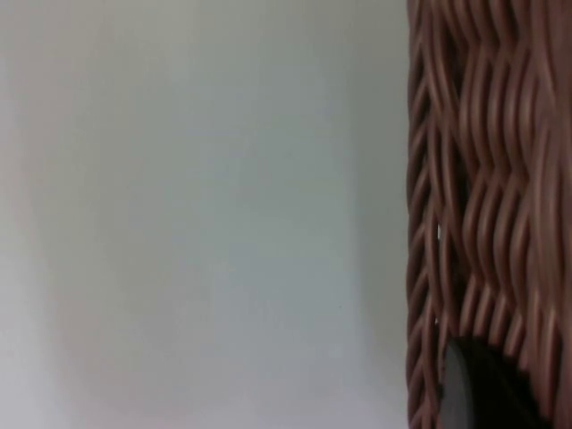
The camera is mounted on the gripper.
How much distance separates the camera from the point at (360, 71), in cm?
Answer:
29.3 cm.
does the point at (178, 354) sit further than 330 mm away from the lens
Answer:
No.
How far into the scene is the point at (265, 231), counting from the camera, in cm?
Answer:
27.9 cm.
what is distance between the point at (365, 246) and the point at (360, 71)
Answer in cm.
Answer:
9.5 cm.
